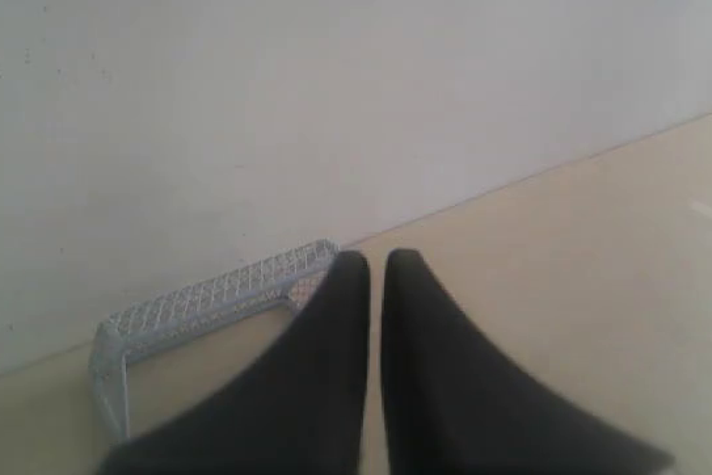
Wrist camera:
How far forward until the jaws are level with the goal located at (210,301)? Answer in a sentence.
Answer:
Moving straight along its axis, the tool tip reaches the level of the goal located at (210,301) after 32.9 cm.
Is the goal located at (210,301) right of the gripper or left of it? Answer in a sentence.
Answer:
To line up with the goal located at (210,301), the gripper must shift left.
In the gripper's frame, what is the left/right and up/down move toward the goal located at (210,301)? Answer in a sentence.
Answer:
To line the gripper up with the goal located at (210,301) in its own frame, it should move 13.2 cm to the left and 20.9 cm down.
